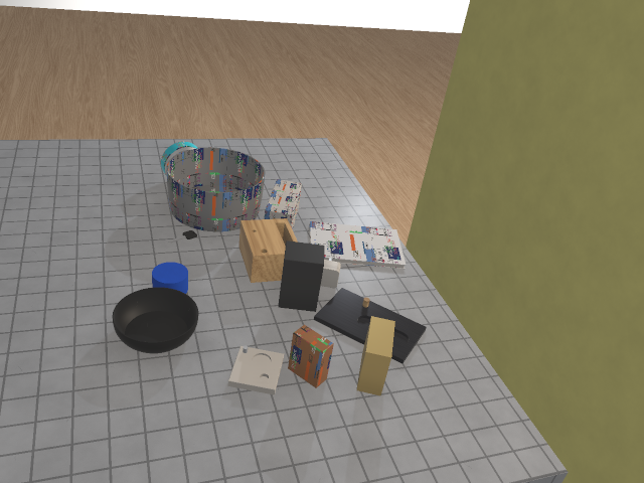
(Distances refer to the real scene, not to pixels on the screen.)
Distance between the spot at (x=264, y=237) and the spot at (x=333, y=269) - 12.9 cm
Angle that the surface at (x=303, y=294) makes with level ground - 90°
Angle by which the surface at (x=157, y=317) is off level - 0°
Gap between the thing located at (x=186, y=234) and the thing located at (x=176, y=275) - 10.0 cm
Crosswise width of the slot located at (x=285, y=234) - 1.7 cm
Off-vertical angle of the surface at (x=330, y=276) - 0°
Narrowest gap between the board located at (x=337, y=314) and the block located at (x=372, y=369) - 0.6 cm
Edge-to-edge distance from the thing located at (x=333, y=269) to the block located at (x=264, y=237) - 2.7 cm
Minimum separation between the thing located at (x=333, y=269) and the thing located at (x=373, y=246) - 2.7 cm
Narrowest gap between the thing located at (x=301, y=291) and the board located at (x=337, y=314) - 0.6 cm
